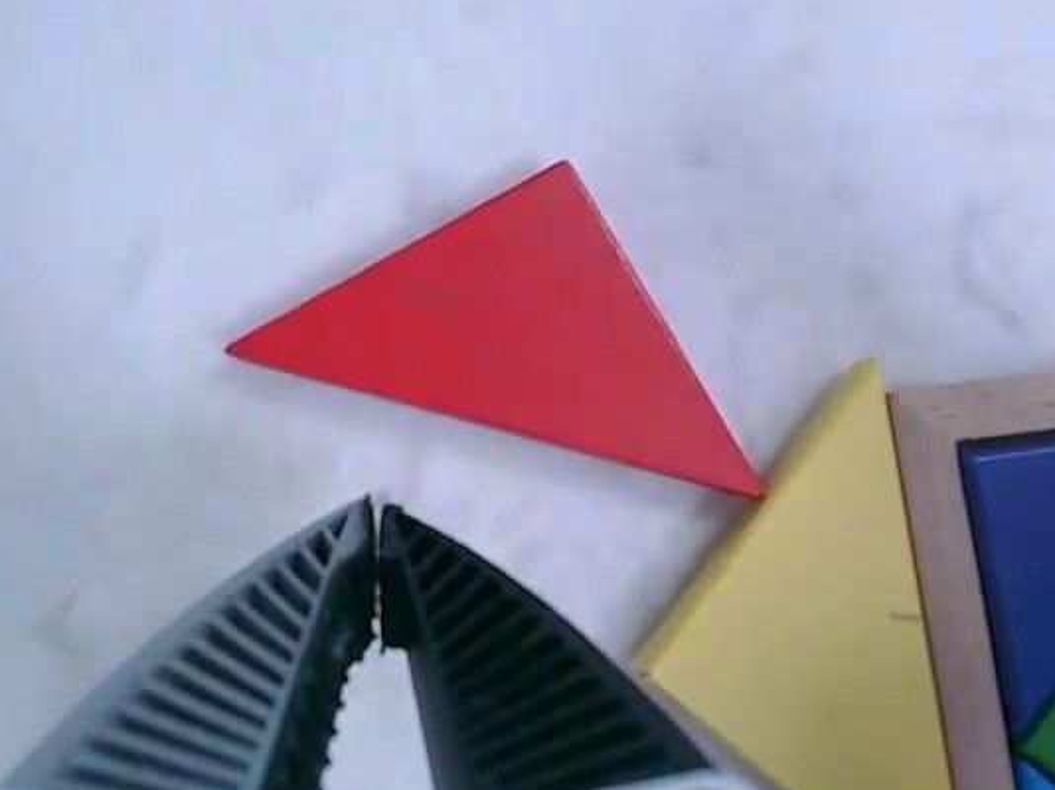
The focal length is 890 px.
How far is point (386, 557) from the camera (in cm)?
11.8
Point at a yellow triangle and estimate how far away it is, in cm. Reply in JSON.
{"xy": [822, 672], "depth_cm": 14.8}
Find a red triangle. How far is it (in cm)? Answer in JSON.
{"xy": [506, 344], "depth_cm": 15.3}
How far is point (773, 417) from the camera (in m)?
0.161
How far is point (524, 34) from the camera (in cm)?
16.7
